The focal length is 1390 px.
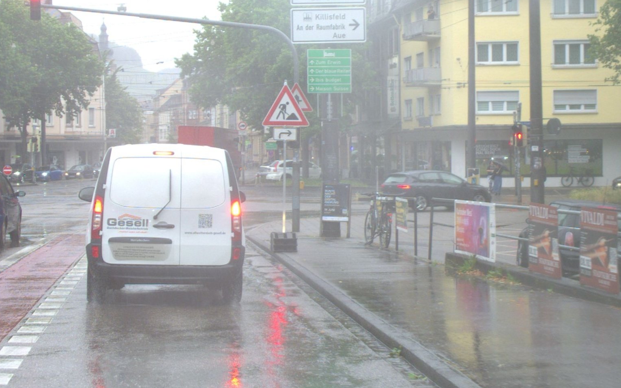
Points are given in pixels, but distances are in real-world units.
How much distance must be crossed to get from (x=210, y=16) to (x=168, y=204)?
1812 cm

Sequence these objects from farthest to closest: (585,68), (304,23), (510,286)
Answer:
1. (585,68)
2. (304,23)
3. (510,286)

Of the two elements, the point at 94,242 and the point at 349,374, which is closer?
the point at 94,242

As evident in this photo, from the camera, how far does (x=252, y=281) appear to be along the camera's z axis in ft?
48.8

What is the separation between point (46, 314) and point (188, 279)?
1521 millimetres

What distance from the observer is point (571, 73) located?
77.5 metres

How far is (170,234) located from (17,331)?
2.37 metres

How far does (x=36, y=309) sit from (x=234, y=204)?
2.36 m

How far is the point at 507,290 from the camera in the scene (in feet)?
59.2

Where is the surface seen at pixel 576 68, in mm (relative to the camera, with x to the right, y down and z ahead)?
(14790, -6901, 77419)

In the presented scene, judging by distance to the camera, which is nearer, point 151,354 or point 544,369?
point 544,369

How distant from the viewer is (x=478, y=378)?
31.8 feet

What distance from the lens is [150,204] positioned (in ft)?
48.4

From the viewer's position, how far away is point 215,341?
14744mm

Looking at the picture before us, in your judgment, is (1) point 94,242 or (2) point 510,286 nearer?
(1) point 94,242

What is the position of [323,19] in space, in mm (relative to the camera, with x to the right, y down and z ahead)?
(301, -4038, 32310)

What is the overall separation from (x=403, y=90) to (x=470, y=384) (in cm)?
2319

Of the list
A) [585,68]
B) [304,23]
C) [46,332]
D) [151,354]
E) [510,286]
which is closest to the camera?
[46,332]

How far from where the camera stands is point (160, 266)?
580 inches

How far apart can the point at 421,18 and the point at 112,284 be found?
18.7 metres

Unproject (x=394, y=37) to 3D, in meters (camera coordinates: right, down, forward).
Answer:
(1.95, -3.63, 32.34)

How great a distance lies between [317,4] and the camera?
32.4m

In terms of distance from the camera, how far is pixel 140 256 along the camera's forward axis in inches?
581
